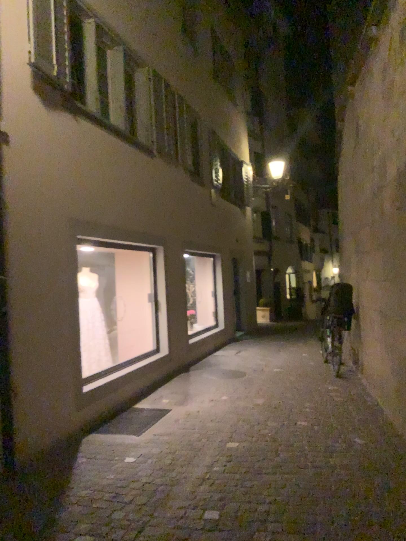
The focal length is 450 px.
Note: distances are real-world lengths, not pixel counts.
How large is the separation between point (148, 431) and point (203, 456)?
2.86 feet

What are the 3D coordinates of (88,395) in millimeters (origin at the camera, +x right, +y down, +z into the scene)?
(-1236, 1425, 4949)

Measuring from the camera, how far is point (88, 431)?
462cm

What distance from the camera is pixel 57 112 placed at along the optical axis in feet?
15.4

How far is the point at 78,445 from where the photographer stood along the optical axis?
4.19m

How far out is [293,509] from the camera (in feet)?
9.46

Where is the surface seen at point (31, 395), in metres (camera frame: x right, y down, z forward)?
(-1.53, 1.17, 4.07)

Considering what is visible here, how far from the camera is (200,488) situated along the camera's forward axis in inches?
129

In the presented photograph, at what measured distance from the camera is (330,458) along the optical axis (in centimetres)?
356

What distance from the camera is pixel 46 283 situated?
4.40 m

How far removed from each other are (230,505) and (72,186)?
3.42 m

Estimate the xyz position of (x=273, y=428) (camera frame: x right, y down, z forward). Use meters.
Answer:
(0.68, 1.58, 4.35)

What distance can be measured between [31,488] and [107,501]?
0.65 meters

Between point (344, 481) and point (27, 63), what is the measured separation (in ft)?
14.3

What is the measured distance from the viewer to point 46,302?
4387 millimetres

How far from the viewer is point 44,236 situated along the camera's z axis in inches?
173
